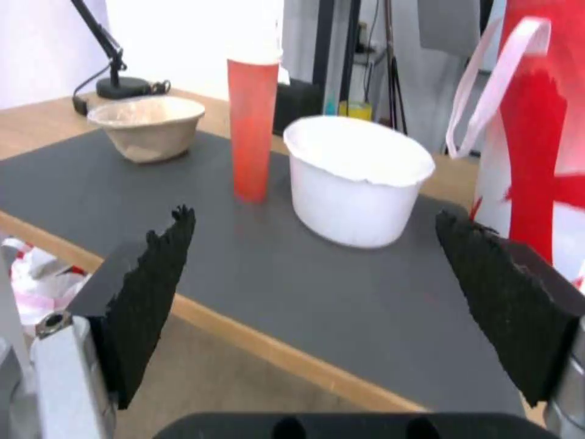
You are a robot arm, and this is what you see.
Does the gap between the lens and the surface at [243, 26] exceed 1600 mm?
No.
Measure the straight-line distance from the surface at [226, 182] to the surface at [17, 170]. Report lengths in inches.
14.0 in.
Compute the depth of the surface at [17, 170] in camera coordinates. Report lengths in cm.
50.9 cm.
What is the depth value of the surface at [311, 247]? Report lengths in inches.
16.9 in.
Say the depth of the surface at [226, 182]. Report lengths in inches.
21.7 in.
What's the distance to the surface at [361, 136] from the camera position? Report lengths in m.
0.569 m.
